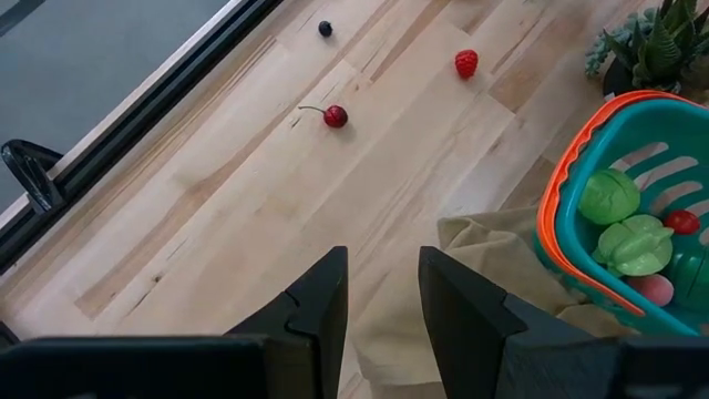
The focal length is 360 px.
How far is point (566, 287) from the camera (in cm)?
31.6
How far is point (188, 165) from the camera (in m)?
0.350
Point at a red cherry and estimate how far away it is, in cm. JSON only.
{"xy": [680, 221], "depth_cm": 32.8}
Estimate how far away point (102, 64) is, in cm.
130.0
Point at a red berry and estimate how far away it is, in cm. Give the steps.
Pixel: (466, 57)
Endpoints: (466, 50), (466, 79)
Size in the image = 79 - 50 = 29 px
Real size ≈ 2.8 cm
Depth = focal length · real size / size in the image = 360 · 2.8 / 29 = 34.8 cm
